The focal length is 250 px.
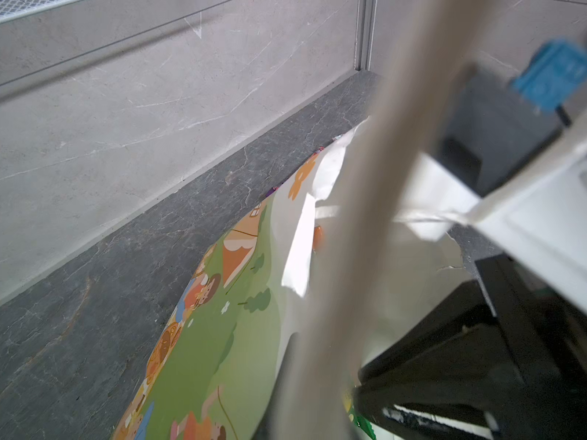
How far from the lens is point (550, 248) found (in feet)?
0.193

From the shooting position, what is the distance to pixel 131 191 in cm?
46.9

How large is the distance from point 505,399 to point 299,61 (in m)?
0.637

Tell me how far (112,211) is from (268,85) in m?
0.388

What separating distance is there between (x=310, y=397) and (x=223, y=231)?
37.7cm

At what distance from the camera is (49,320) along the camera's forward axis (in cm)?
37.8

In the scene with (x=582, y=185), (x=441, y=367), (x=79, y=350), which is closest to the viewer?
(x=582, y=185)

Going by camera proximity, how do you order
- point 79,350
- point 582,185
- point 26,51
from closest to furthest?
point 582,185 < point 26,51 < point 79,350

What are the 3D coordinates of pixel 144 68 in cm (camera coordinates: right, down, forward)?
(-22.8, -21.9, 38.3)

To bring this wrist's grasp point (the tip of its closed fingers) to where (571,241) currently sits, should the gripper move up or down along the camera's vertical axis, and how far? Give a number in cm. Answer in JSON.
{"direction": "up", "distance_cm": 4.2}

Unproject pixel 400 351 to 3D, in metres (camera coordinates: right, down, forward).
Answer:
(0.048, 0.055, 0.110)

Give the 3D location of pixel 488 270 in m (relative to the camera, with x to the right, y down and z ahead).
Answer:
(0.082, 0.020, 0.100)

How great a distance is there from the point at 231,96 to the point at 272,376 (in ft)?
1.676

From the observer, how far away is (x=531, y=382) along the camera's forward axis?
64 mm

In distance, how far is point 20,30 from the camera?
0.290 m

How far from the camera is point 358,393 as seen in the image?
12.3 centimetres

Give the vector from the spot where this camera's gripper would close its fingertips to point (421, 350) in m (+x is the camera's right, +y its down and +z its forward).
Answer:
(0.050, 0.005, 0.009)

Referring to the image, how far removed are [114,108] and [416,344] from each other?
1.571ft

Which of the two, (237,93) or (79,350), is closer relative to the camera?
(79,350)

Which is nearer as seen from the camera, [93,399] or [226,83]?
[93,399]

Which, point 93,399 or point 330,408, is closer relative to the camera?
point 330,408

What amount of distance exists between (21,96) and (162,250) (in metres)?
0.247

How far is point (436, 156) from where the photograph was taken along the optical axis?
0.229 ft

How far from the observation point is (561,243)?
58mm

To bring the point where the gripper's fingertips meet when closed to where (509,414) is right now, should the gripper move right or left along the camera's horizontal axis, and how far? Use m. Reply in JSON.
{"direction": "right", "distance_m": 0.055}

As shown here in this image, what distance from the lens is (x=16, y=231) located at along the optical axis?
0.391 metres

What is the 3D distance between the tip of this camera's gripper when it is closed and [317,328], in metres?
0.010
